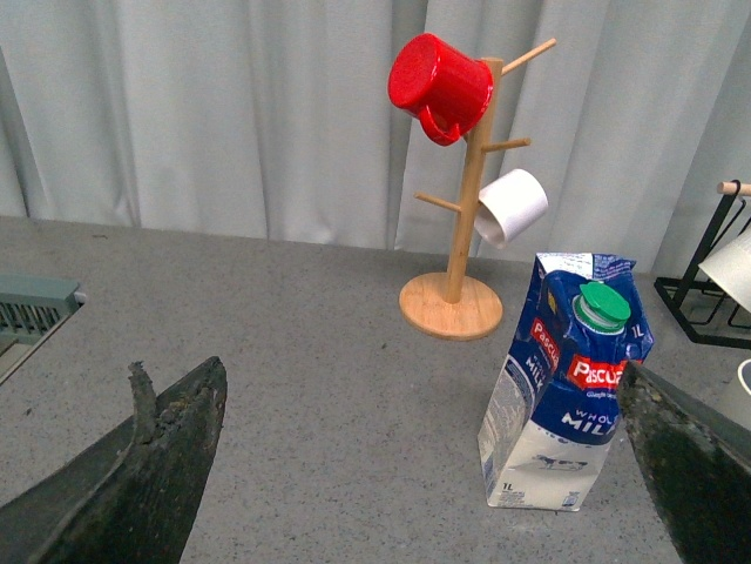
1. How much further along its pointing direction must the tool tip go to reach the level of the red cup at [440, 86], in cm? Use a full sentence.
The approach-axis offset between the TCP and the red cup at [440, 86] is 35.2cm.
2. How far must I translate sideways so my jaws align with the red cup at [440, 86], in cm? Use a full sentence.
Seen from the wrist camera, the red cup at [440, 86] is offset from the fingertips by 4.7cm to the right.
